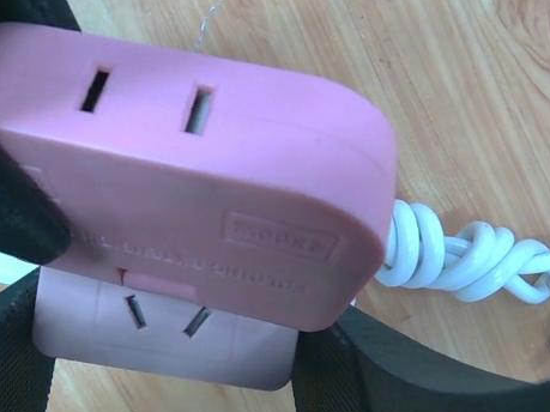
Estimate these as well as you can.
From the viewpoint of this photo, the surface at (339, 73) is 8.2 in away.
The distance from the camera to the surface at (361, 383) is 3.2 in.
The estimated depth of the surface at (104, 169) from the camera is 2.3 in.
The distance between the lens and the surface at (300, 46) is 8.1 in.
The straight-line distance between the surface at (542, 46) and the surface at (339, 73) is 3.2 in.
Measured from the camera, the surface at (83, 8) is 7.6 in away.
Between the surface at (542, 46) and the surface at (36, 226), the object deeper in the scene is the surface at (542, 46).
The straight-line distance between the surface at (361, 383) and the surface at (104, 169) is 2.0 in.
